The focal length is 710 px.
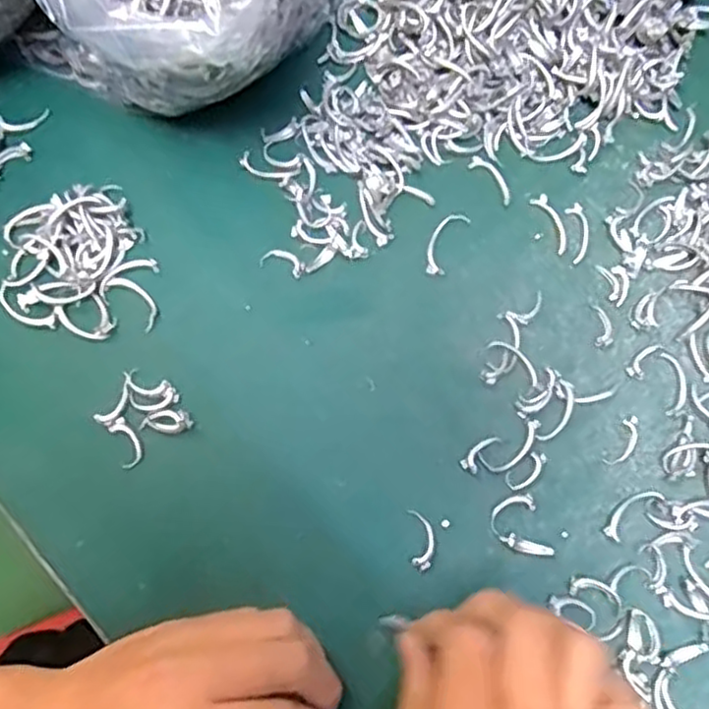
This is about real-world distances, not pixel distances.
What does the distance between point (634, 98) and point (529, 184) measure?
71 millimetres

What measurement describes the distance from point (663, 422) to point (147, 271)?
25.0 centimetres

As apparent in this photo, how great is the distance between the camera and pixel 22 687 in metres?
0.267

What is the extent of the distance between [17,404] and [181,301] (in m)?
0.088

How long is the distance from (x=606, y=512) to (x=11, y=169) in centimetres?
32.7

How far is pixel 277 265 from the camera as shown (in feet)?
1.117

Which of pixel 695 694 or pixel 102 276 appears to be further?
pixel 102 276

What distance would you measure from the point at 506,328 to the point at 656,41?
0.175m

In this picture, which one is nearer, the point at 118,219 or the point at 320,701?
the point at 320,701

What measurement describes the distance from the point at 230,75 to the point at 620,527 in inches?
10.05

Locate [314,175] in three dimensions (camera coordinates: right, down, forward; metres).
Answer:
(-0.020, -0.089, 0.352)

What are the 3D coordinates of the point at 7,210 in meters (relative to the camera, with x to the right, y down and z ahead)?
(-0.170, -0.070, 0.348)

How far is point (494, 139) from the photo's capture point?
1.169 ft

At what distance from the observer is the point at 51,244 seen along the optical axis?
336mm

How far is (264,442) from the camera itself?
321mm

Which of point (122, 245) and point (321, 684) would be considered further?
point (122, 245)

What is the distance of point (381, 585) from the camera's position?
302mm

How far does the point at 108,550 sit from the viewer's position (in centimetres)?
30.7

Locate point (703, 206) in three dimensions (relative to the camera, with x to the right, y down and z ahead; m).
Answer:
(0.170, -0.072, 0.345)

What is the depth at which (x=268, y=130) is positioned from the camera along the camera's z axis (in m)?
0.355

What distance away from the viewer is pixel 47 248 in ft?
1.105

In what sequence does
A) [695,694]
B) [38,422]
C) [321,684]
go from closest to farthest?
[321,684] → [695,694] → [38,422]

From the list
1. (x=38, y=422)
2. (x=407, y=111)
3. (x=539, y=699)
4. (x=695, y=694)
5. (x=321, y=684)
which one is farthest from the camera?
(x=407, y=111)
